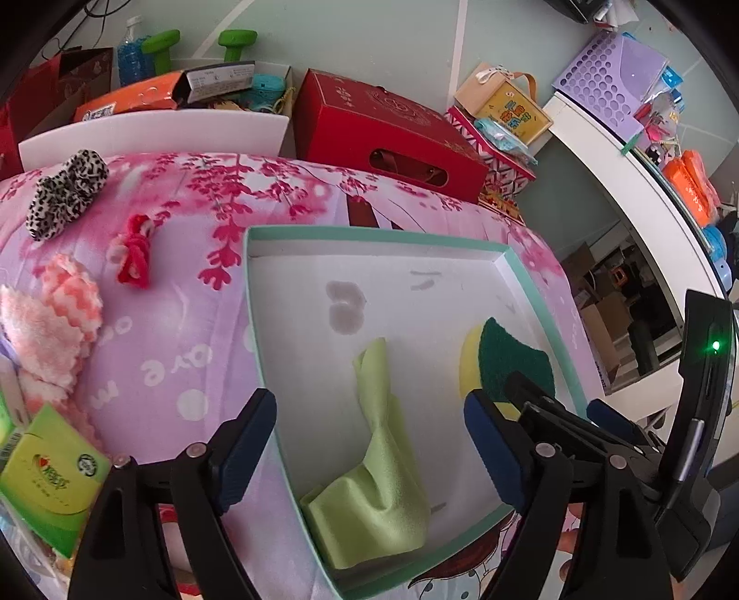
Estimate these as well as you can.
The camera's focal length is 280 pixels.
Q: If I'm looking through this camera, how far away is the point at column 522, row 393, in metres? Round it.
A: about 0.15 m
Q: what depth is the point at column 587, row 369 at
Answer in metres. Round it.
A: about 0.33 m
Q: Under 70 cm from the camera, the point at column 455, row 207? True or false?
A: true
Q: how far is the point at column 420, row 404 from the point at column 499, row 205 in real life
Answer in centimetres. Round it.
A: about 54 cm
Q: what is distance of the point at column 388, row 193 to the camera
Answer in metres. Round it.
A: about 0.31 m
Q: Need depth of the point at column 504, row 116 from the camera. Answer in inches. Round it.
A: about 19 in
